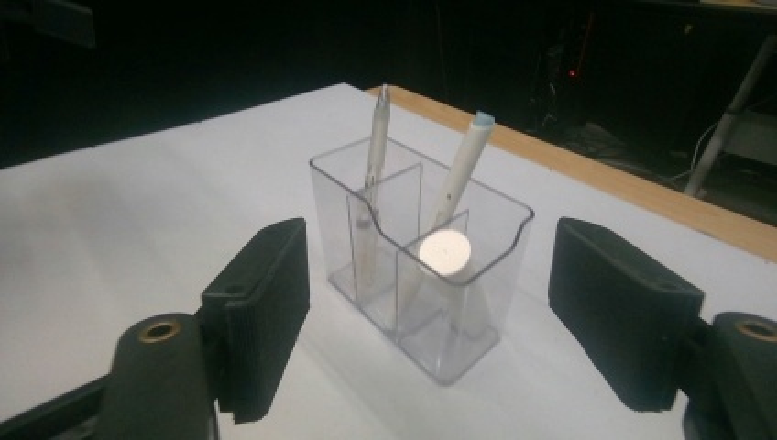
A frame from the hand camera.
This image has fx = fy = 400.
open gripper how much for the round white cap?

Close to 2.4 centimeters.

